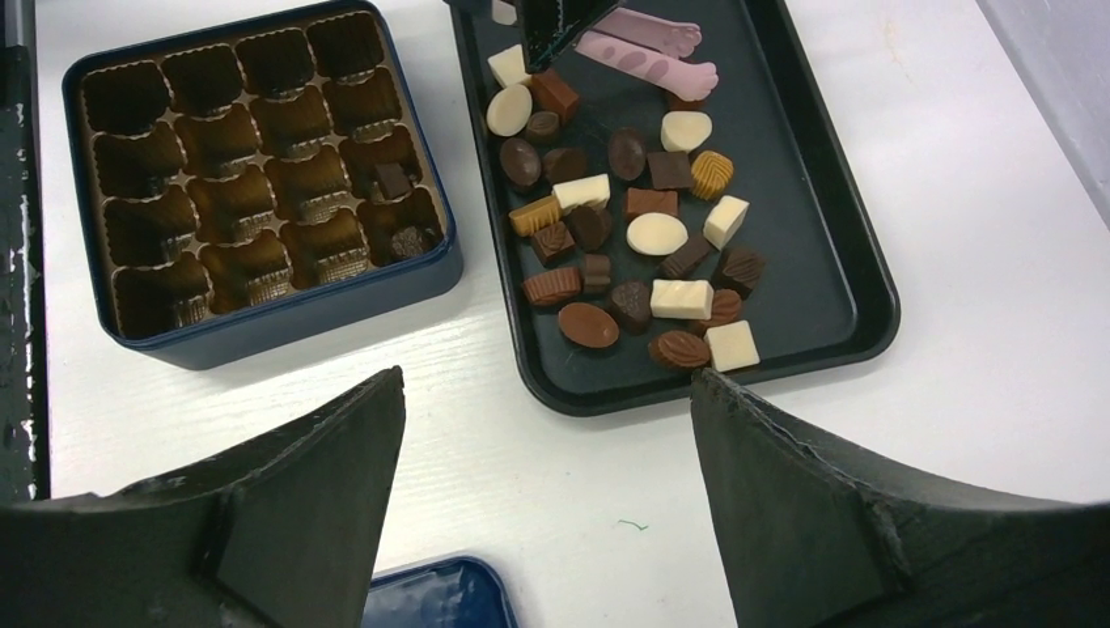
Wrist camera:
Question: Which thirds line would the black tray at (822,314) have to cross the centre of the frame to reach: right or left?
[1] right
[2] left
Answer: [2]

Question: After the wrist spins the camera 360 degrees about its viewing axis, where does the black tray at (822,314) appear, left or right?
[1] left
[2] right
Answer: [2]

